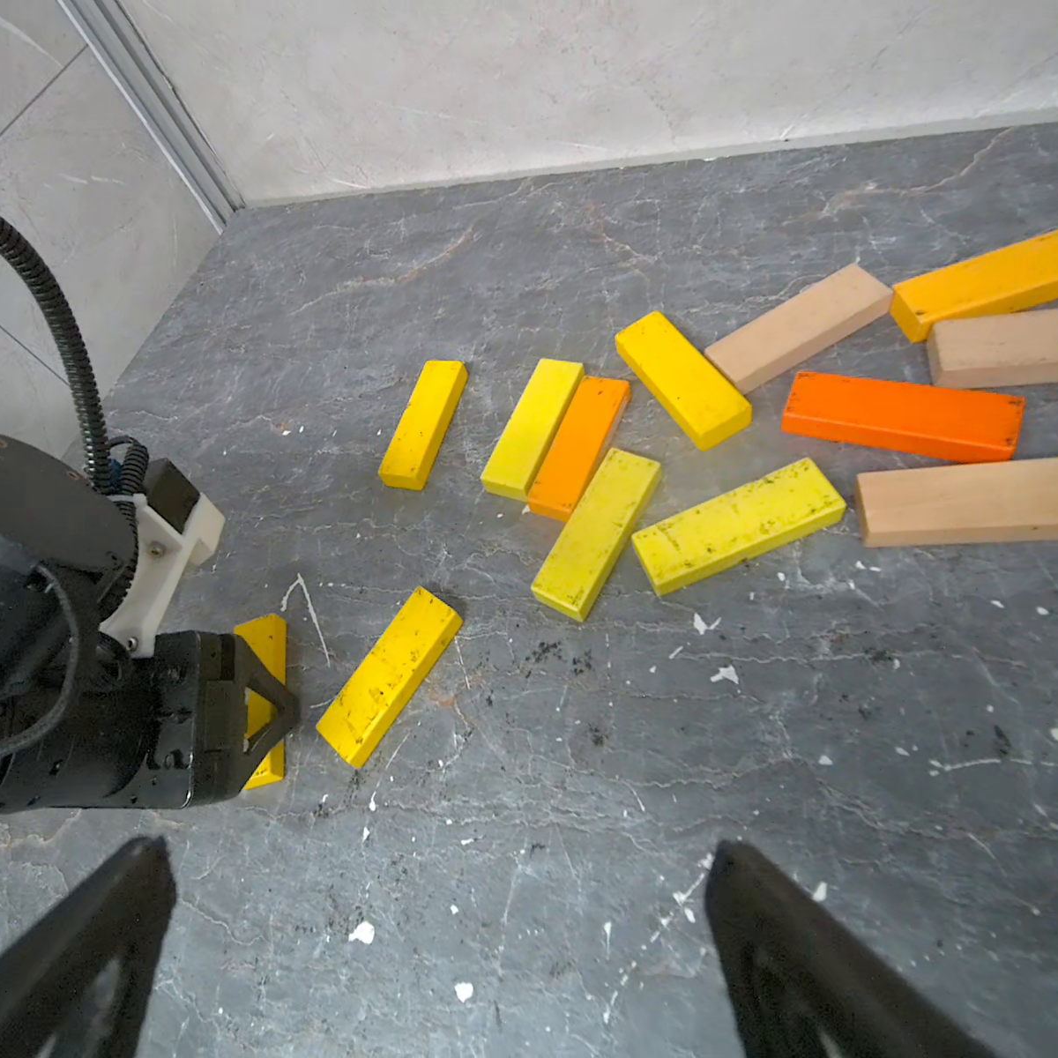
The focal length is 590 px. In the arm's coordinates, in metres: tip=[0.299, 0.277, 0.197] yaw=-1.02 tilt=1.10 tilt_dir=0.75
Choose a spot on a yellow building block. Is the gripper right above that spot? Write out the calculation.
Yellow building block: pixel (686, 383)
Spot straight below the gripper: (612, 925)
Error right in the picture ≈ 0.078 m
Error up in the picture ≈ 0.237 m
Picture right, in the arm's axes = (cos(yaw), sin(yaw)) = (cos(-1.02), sin(-1.02)) = (0.523, -0.852)
Picture up, in the arm's axes = (-sin(yaw), cos(yaw)) = (0.852, 0.523)
Move = error right × picture right + error up × picture up = 0.078 × (0.523, -0.852) + 0.237 × (0.852, 0.523) = (0.243, 0.057) m
Goal = tip + move = (0.299, 0.277) + (0.243, 0.057) = (0.542, 0.334) m
Length of the move = √(0.243² + 0.057²) = 0.250 m
Lined up (within 0.02 m)? 0.250 ≥ 0.02, so no
